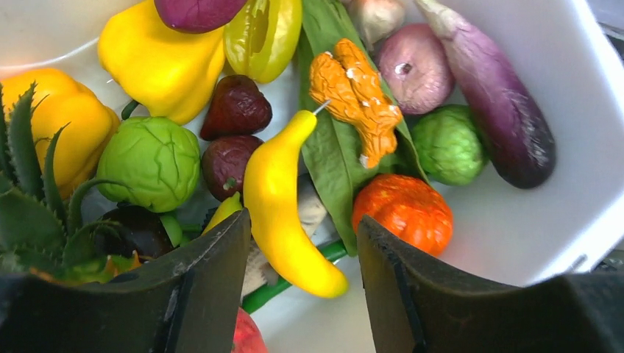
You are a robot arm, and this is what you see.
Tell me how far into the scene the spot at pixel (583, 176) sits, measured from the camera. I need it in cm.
22.3 cm.
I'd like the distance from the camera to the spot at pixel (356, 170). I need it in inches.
10.0 in.
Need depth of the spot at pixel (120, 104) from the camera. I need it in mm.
232 mm.
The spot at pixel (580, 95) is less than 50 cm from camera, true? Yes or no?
Yes.
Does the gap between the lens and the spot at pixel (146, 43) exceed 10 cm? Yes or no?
Yes.
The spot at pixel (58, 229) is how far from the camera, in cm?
15.0 cm.
